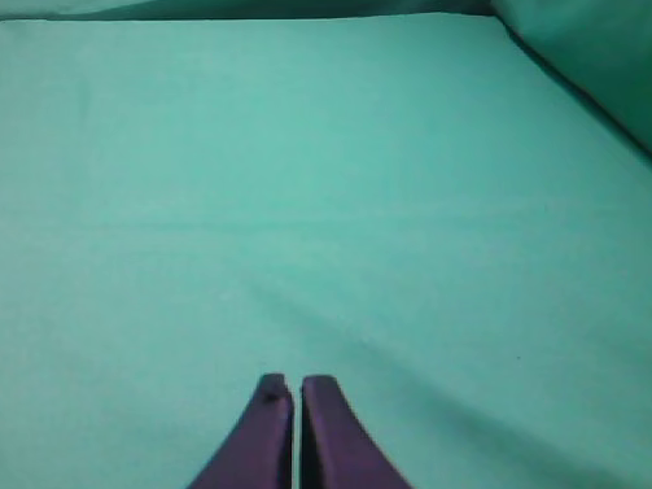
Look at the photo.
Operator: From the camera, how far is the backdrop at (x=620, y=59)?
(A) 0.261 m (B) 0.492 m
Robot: (B)
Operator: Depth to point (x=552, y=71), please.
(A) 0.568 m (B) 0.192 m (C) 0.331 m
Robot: (A)
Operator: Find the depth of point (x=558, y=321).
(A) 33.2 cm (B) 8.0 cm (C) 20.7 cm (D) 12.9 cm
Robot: (A)
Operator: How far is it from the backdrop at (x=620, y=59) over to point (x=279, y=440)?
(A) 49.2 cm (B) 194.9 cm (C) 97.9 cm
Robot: (A)
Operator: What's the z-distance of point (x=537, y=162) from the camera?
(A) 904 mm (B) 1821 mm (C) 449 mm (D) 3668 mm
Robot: (C)
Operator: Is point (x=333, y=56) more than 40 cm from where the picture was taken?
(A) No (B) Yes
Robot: (B)
